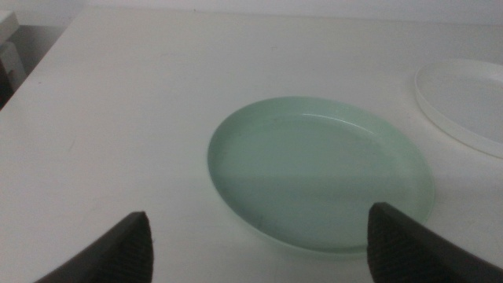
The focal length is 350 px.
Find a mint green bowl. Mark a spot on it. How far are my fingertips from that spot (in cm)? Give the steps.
Where the fingertips would meet: pixel (266, 228), depth ≈ 11.9 cm
Mint green bowl: pixel (310, 159), depth ≈ 31.6 cm
Forward = object depth − fingertip depth = 31.6 − 11.9 = 19.7 cm
Right of the fingertips ≈ 4.5 cm
Down from the fingertips ≈ -1.4 cm
Total distance = √(forward² + right² + down²) = √(19.7² + 4.5² + (-1.4)²) = 20.3 cm
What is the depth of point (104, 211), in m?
0.261
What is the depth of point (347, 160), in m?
0.318
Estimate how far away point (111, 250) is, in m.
0.088
